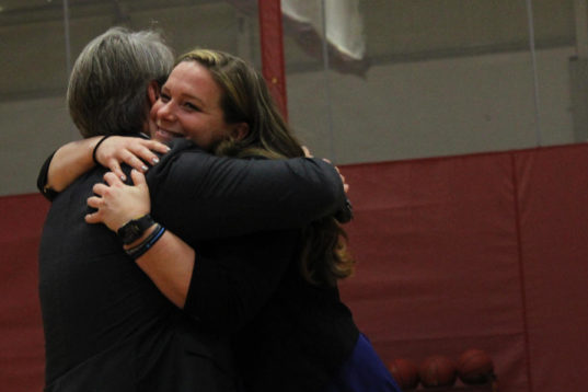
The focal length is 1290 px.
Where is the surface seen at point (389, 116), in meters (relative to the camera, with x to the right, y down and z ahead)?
(0.60, -0.50, 8.26)

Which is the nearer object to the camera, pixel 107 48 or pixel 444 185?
pixel 107 48

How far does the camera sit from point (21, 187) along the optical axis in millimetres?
8700

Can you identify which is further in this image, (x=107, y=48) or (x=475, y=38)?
(x=475, y=38)

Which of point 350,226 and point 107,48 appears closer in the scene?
point 107,48

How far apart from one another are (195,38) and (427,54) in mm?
1516

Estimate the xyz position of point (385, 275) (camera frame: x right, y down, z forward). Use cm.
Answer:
(58, 50, 813)

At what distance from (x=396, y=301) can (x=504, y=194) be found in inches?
36.9

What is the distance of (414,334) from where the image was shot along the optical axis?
806cm

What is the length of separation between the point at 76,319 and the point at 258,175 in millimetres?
411

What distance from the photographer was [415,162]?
8177 millimetres

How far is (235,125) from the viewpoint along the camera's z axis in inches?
97.0

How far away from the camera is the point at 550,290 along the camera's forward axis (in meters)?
7.95

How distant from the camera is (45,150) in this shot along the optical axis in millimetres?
8651

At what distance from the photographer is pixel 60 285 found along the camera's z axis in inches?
90.3

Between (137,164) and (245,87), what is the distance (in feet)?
0.92

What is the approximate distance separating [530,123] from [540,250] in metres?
0.79

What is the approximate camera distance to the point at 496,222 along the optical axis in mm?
8058

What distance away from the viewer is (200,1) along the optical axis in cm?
851

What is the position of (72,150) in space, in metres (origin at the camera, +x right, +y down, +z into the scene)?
(-0.42, -0.09, 2.44)

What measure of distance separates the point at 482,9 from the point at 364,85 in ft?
2.88
